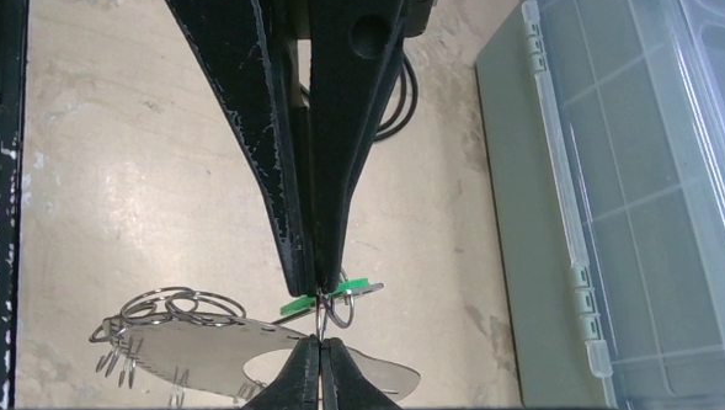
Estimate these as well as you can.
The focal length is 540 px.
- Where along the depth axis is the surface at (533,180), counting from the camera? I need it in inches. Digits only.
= 19.7
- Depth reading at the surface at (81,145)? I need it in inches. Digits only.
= 15.5
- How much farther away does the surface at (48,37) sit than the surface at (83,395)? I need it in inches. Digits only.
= 3.3
